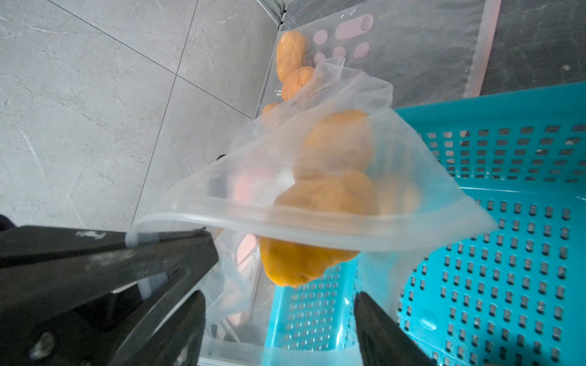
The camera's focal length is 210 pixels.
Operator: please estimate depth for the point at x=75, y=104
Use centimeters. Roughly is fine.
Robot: 36 centimeters
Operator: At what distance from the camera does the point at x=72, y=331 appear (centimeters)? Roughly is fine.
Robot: 8 centimeters
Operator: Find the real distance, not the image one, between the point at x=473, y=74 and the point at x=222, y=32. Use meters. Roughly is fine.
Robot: 0.50 meters
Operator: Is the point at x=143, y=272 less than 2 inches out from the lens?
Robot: no
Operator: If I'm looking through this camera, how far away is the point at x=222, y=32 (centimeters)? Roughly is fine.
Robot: 49 centimeters
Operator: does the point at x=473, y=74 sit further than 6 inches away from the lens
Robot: yes
